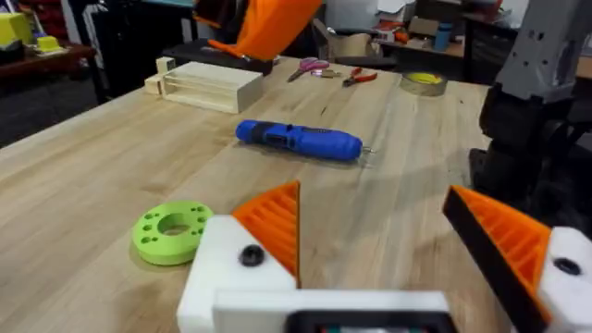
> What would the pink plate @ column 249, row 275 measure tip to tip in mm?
No pink plate in view, so I can't say.
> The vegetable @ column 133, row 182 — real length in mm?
I can't find the vegetable in this picture.
